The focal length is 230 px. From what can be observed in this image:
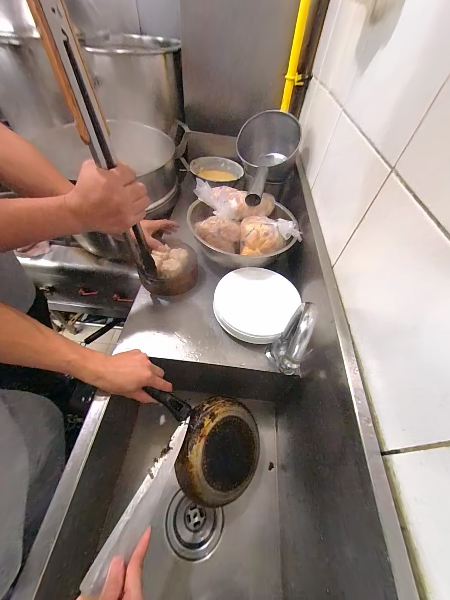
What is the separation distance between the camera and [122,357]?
418 millimetres

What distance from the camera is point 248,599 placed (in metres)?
0.407

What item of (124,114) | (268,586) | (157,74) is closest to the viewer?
(268,586)

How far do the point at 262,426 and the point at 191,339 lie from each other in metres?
0.303

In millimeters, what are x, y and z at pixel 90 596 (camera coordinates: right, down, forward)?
(-164, 363, 283)

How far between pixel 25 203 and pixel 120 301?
1.982 ft

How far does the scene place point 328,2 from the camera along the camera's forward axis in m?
0.704

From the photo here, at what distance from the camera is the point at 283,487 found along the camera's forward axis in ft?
1.651

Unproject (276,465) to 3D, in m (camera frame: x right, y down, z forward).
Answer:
(0.119, 0.381, 0.533)

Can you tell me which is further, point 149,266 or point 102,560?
point 149,266

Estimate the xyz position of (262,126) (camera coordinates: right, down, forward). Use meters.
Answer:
(0.116, -0.538, 0.717)

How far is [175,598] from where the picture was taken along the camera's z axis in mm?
432

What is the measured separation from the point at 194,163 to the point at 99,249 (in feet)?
1.500

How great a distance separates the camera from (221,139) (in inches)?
32.02

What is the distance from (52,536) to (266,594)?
37.6 centimetres

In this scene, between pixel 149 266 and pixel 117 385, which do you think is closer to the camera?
pixel 117 385

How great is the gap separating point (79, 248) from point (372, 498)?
1.061 m

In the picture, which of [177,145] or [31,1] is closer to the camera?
[31,1]

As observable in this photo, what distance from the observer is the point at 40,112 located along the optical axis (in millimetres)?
775

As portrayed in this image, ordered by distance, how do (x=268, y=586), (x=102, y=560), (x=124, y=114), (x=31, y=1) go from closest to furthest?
(x=31, y=1) → (x=102, y=560) → (x=268, y=586) → (x=124, y=114)

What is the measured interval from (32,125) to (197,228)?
79.8 cm

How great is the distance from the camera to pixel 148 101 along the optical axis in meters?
0.722

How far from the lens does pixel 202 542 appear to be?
462mm
